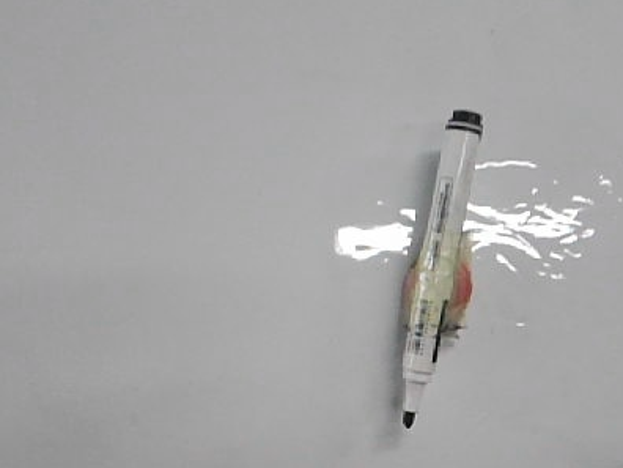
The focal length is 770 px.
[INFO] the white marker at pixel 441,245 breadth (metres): 0.017
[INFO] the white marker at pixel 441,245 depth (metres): 0.331
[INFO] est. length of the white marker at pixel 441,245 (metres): 0.135
